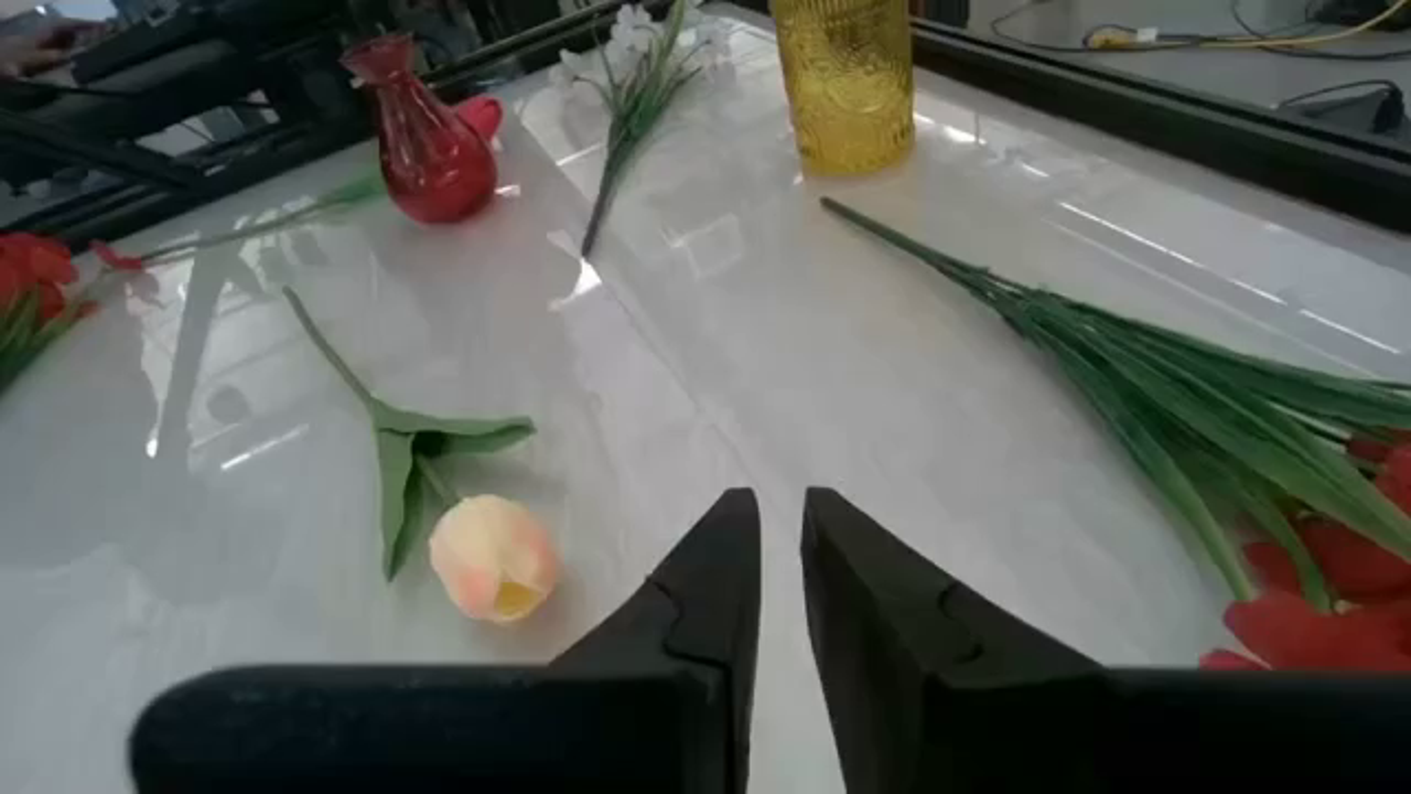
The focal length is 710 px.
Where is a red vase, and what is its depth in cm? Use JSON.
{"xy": [437, 162], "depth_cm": 43.1}
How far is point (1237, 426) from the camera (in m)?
0.195
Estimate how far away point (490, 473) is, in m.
0.274
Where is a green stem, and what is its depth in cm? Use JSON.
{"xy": [296, 305], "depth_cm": 42.2}
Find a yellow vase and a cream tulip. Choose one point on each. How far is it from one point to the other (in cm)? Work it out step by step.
Yellow vase: at (845, 36), depth ≈ 32.4 cm
Cream tulip: at (492, 548), depth ≈ 20.7 cm
Offset across the image ≈ 24.3 cm
Depth offset = 32.4 - 20.7 = 11.7 cm
Total distance = √(offset across the image² + depth offset²) = √(24.3² + 11.7²) = 27.0 cm
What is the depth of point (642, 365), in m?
0.298
